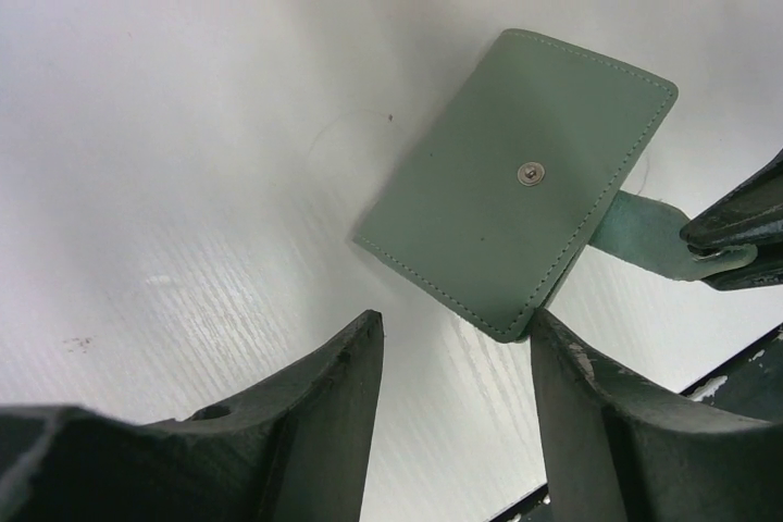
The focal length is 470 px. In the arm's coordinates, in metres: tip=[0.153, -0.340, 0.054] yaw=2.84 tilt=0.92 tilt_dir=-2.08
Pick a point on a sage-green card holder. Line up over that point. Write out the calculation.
Sage-green card holder: pixel (484, 216)
Where the gripper would land: (427, 309)
Gap right in the image ≈ 0.012 m
Gap up in the image ≈ 0.034 m
Image right, in the arm's axes = (cos(yaw), sin(yaw)) = (cos(2.84), sin(2.84)) = (-0.955, 0.297)
Image up, in the arm's axes = (-sin(yaw), cos(yaw)) = (-0.297, -0.955)
Move = gap right · image right + gap up · image up = 0.012 · (-0.955, 0.297) + 0.034 · (-0.297, -0.955) = (-0.022, -0.029) m
New position = tip + move = (0.153, -0.340) + (-0.022, -0.029) = (0.131, -0.369) m
Distance to move = √((-0.022)² + (-0.029)²) = 0.036 m
Already lined up (within 0.02 m)? 0.036 ≥ 0.02, so no
